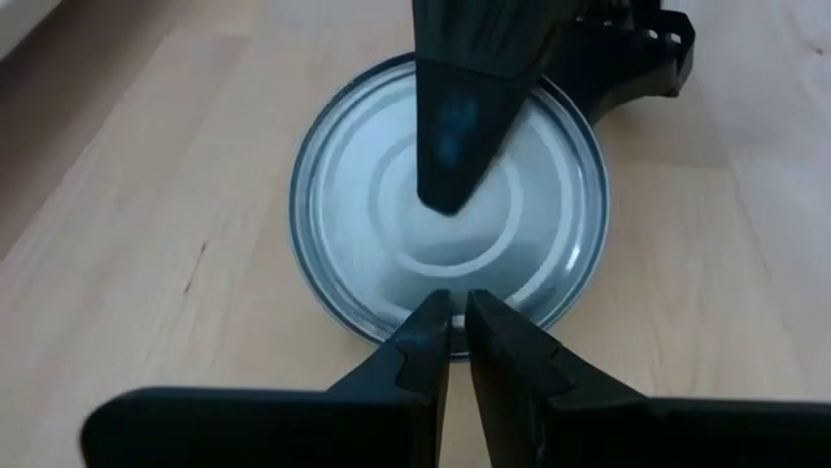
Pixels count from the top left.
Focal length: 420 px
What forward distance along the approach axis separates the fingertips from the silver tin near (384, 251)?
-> 1.1 cm
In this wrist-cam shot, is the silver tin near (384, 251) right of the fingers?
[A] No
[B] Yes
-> A
